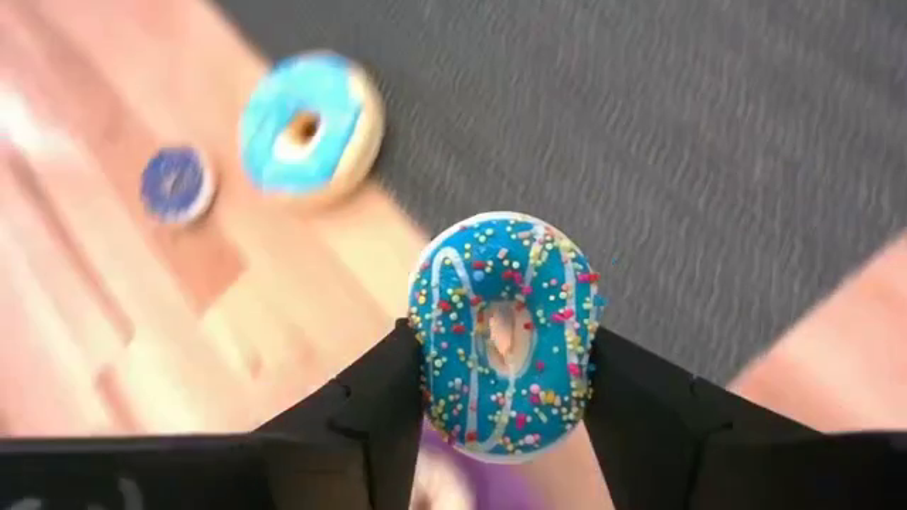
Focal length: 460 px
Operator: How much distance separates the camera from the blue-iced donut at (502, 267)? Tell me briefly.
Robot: The blue-iced donut at (502, 267) lies at roughly 3.6 in from the camera.
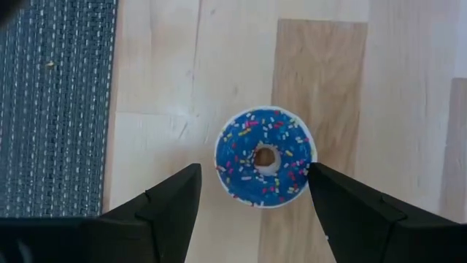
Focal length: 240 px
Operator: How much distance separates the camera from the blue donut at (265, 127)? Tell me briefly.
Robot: The blue donut at (265, 127) lies at roughly 4.3 in from the camera.
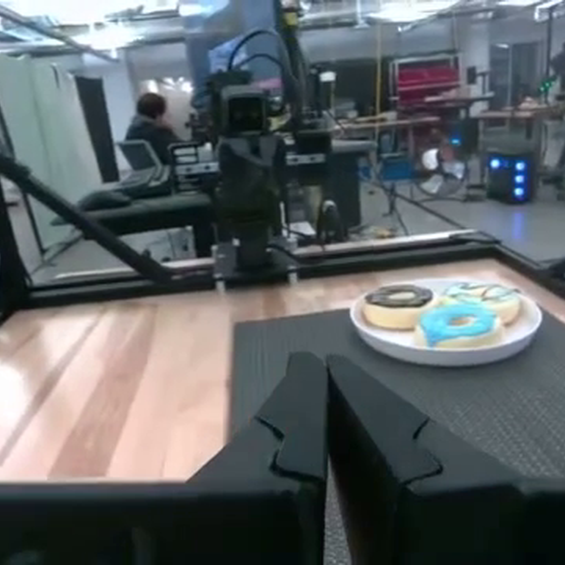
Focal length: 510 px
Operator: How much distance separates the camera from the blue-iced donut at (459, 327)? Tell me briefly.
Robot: The blue-iced donut at (459, 327) lies at roughly 19.1 in from the camera.
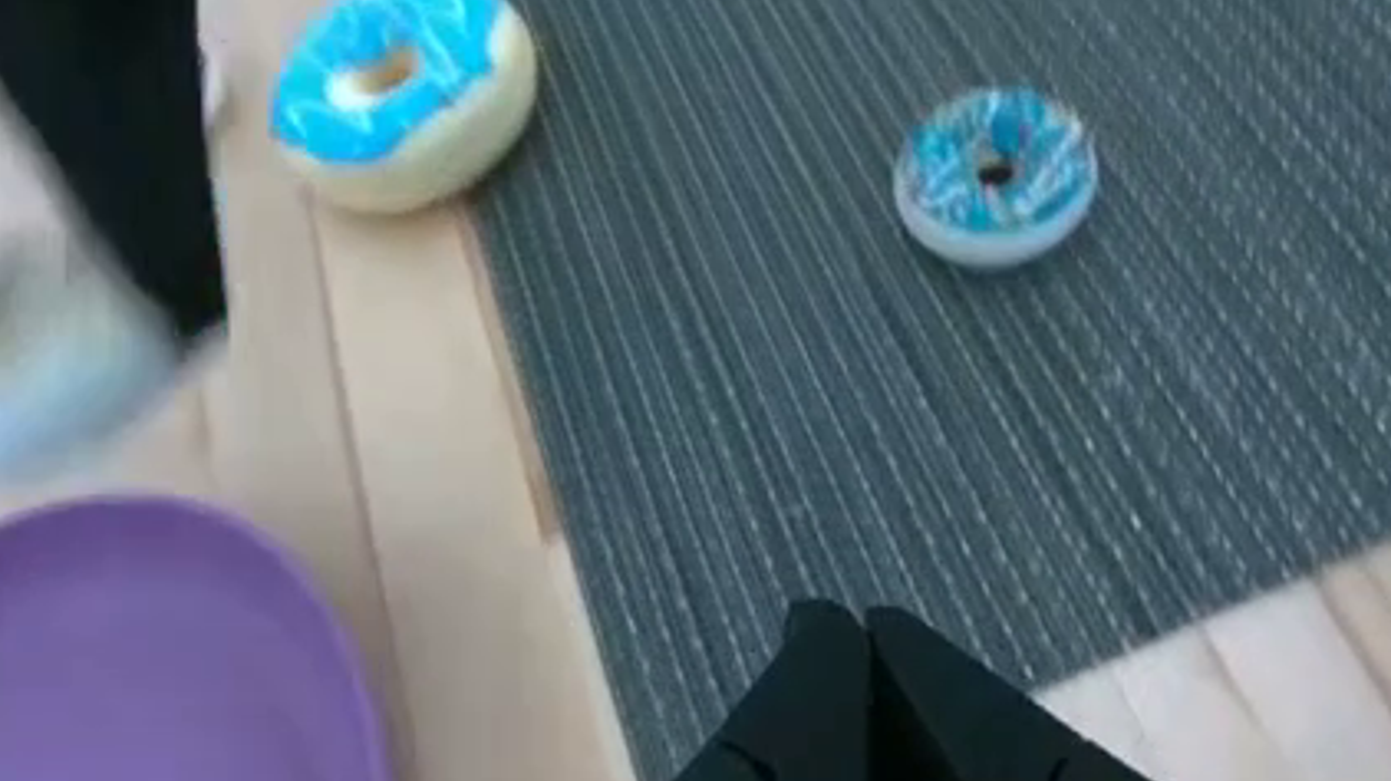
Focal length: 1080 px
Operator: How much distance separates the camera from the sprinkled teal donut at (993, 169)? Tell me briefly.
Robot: The sprinkled teal donut at (993, 169) lies at roughly 10.5 in from the camera.
